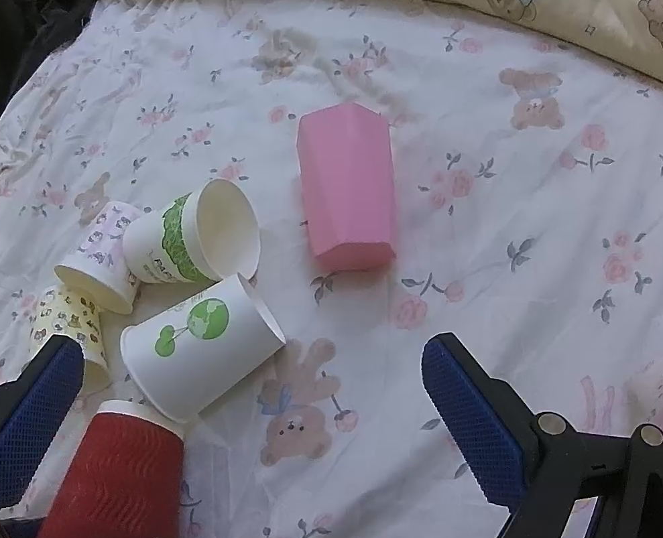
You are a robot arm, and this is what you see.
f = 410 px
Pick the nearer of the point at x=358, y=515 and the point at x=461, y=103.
The point at x=358, y=515
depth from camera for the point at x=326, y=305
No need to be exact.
~26 cm
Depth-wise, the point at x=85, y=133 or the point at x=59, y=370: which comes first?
The point at x=59, y=370
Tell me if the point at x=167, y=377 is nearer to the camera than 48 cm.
Yes
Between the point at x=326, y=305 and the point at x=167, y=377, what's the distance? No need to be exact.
~11 cm
